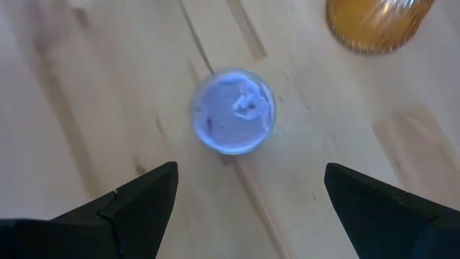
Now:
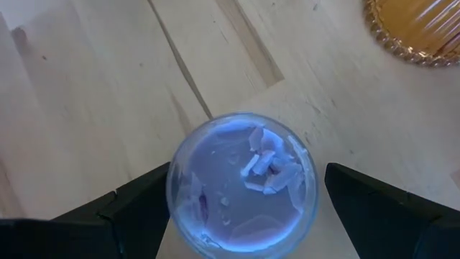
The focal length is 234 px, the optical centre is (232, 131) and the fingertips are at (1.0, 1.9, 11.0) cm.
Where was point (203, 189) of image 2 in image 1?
[209, 116]
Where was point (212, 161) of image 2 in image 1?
[215, 99]
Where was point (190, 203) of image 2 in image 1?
[202, 123]
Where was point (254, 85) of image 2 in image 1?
[246, 58]
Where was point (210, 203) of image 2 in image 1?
[214, 125]
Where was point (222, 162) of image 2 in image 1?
[221, 100]
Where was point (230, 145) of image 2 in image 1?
[226, 89]
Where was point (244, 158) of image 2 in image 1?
[235, 97]
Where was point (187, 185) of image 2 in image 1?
[199, 112]
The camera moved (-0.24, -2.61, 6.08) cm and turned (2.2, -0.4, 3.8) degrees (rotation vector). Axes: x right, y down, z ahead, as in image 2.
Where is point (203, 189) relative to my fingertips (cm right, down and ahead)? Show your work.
Match in image 1: (209, 116)
Lens distortion: small
Without the rotation = (209, 116) rotated by (-2.2, 0.4, -3.8) degrees = (210, 127)
Disparity in y = 127 − 189 = -62 px
Pixels from centre = 127 − 131 = -4 px
Depth = (focal length × move down − pixels from centre × move ahead) / disparity = (234 × (-2.61) − (-4) × 6.08) / (-62) = (-610.74 − (-24.32)) / (-62) = -586.42 / (-62) = 9.5 cm
Right of the camera = (x − centre x) × depth / focal length = (203 − 232) × 9.5 / 234 = -1.2 cm
Down from the camera = (y − centre y) × depth / focal length = (189 − 131) × 9.5 / 234 = 2.4 cm
Offset = (right, down, depth) − fingertips = (-1.2, 2.4, 9.5) − (1.0, 1.9, 11.0) = (-2.2, 0.5, -1.5) cm
Is that point where the fingertips would close? maybe
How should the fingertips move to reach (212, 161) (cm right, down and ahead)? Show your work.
Match in image 1: (215, 99)
Lens distortion: small
Without the rotation = (215, 99) rotated by (-2.2, 0.4, -3.8) degrees = (215, 109)
Disparity in y = 109 − 161 = -52 px
Pixels from centre = 109 − 131 = -22 px
Depth = (focal length × move down − pixels from centre × move ahead) / disparity = (234 × (-2.61) − (-22) × 6.08) / (-52) = (-610.74 − (-133.76)) / (-52) = -476.98 / (-52) = 9.2 cm
Right of the camera = (x − centre x) × depth / focal length = (212 − 232) × 9.2 / 234 = -0.8 cm
Down from the camera = (y − centre y) × depth / focal length = (161 − 131) × 9.2 / 234 = 1.2 cm
Offset = (right, down, depth) − fingertips = (-0.8, 1.2, 9.2) − (1.0, 1.9, 11.0) = (-1.8, -0.7, -1.8) cm
Is that point where the fingertips would close? maybe
